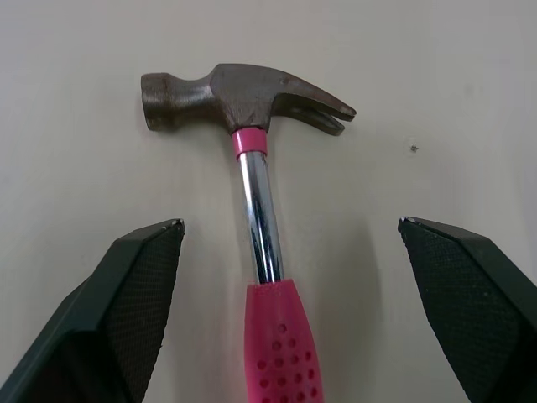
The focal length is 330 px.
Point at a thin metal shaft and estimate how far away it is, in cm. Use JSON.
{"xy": [260, 209], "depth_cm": 11.2}
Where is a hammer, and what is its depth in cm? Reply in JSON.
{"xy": [239, 96], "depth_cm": 11.7}
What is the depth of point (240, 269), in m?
0.114
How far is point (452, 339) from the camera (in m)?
0.075
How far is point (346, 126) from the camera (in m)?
0.138
